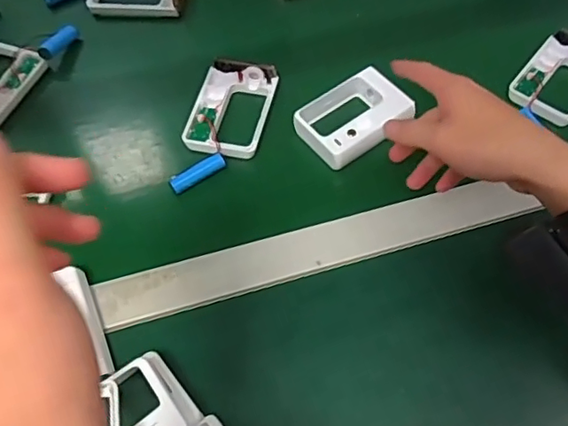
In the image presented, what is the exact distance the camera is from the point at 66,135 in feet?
1.834

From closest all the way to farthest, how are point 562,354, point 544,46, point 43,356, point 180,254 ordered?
point 43,356 → point 562,354 → point 180,254 → point 544,46

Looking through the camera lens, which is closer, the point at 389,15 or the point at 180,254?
the point at 180,254

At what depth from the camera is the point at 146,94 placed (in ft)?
1.904

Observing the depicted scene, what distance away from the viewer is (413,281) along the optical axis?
437mm

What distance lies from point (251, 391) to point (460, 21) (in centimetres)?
44.0

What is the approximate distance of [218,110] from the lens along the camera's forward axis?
0.527 metres

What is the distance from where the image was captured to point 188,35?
1.987 ft

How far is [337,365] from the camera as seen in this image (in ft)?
1.351

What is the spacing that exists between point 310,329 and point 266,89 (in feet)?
0.795

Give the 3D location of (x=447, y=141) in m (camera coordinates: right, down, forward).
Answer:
(0.114, -0.049, 0.369)

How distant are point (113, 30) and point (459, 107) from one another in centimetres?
40.5

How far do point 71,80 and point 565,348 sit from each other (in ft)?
1.716

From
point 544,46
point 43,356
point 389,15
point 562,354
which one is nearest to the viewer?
point 43,356

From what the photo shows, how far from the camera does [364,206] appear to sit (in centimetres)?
50.8

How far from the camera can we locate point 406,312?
0.429 m

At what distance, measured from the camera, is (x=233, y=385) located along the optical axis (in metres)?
0.395

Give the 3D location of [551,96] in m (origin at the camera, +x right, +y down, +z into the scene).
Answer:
(0.258, -0.113, 0.504)

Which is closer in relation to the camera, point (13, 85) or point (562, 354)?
point (562, 354)

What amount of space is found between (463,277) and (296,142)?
0.636ft

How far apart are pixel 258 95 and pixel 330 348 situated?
0.839 feet

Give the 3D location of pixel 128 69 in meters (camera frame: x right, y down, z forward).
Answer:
(-0.157, -0.147, 0.594)

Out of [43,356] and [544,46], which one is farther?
[544,46]
